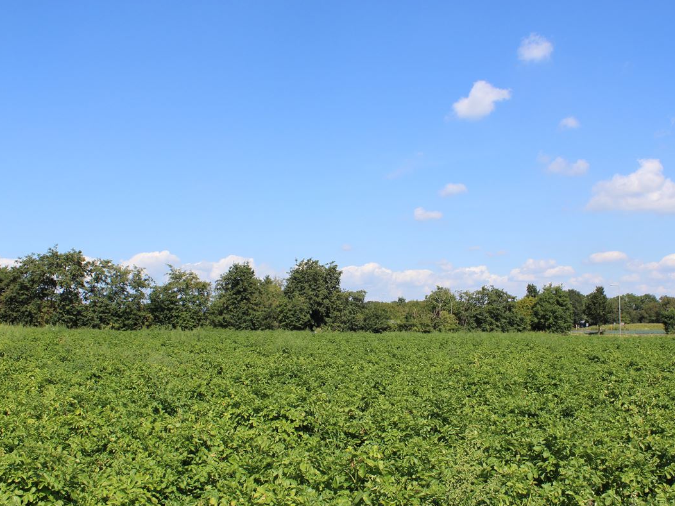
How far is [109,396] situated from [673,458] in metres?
9.77

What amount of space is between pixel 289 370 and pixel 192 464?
912cm

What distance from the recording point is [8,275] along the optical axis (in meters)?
55.5

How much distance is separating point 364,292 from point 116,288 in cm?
3023

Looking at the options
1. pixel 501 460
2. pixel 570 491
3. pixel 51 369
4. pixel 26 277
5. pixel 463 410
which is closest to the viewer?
pixel 570 491

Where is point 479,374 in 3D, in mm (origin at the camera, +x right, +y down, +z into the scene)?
(3914, 3344, 14986)

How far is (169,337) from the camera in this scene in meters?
33.6

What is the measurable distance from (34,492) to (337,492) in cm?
333

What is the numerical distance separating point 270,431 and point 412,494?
10.1ft

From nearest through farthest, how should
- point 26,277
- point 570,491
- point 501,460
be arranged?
point 570,491
point 501,460
point 26,277

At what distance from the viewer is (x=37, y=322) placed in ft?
178

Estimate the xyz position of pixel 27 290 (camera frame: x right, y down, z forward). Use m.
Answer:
(-29.38, 3.67, 54.37)

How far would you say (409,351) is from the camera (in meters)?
23.9

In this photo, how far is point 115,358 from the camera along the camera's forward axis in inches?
749

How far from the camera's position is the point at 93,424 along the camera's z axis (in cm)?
872

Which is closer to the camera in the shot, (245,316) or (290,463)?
(290,463)

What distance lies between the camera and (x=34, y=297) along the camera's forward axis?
54.5 meters

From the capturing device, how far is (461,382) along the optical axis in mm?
13769

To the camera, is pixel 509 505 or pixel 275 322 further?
pixel 275 322

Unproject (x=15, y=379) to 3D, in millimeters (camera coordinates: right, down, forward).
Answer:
(-7346, 2910, 13057)

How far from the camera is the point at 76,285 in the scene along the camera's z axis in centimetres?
5544

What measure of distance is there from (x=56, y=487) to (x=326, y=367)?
1140 cm

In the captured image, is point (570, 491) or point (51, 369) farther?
point (51, 369)
